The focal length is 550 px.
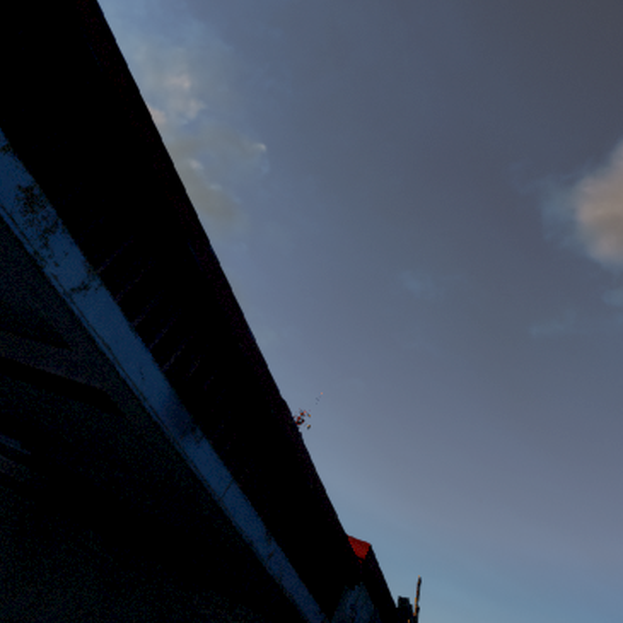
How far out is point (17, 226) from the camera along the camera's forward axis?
7.01ft

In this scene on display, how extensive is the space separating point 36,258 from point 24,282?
0.81ft

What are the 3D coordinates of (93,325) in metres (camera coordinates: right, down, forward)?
(-0.99, 0.05, 2.53)

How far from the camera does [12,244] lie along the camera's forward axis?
2.19 meters

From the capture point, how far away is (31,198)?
216cm

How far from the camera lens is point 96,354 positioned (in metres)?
2.65

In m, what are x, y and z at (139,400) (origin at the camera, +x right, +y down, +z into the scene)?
(-0.88, 0.44, 2.87)

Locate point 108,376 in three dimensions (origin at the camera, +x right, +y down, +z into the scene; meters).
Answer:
(-1.01, 0.31, 2.80)

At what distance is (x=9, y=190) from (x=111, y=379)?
3.57 ft

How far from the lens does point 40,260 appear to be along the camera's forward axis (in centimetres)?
224

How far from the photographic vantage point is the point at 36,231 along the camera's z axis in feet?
7.24

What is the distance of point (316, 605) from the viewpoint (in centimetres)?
534

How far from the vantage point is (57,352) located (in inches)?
145

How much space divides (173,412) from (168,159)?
1377 mm

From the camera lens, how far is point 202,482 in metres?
3.45
